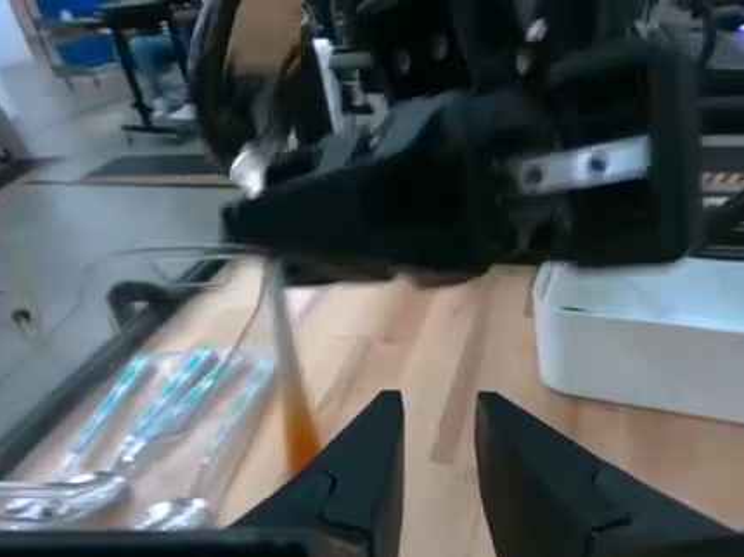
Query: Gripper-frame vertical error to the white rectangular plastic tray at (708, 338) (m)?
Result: down 0.078
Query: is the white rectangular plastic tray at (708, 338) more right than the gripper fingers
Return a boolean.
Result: True
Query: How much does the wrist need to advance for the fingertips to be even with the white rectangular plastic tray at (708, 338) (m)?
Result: 0.232
